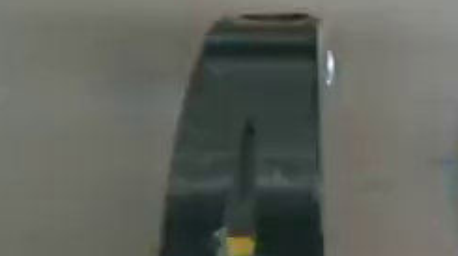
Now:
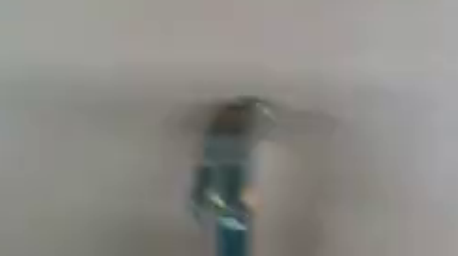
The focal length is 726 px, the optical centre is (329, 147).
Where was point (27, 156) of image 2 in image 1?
out of view
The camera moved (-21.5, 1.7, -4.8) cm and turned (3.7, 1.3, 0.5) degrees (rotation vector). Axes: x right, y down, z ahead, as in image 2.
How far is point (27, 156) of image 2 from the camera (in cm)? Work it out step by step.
Same point in image 1: out of view, so can't triangulate
Depth ≈ 40.3 cm
